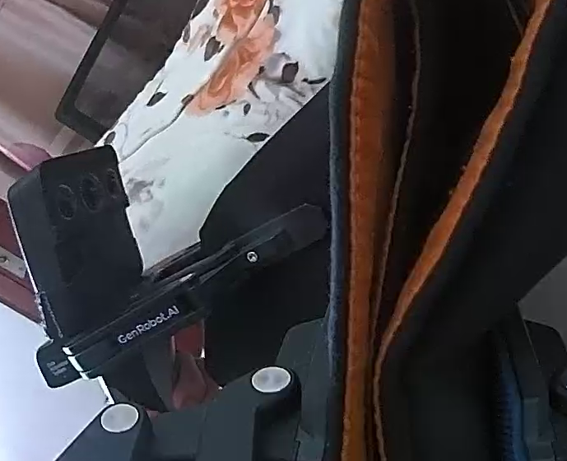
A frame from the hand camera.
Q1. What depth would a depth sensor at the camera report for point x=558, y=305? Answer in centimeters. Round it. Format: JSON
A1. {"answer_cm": 19}

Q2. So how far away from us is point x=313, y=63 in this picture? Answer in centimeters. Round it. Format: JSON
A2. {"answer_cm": 63}

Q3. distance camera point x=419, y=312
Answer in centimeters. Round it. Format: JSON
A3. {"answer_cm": 8}

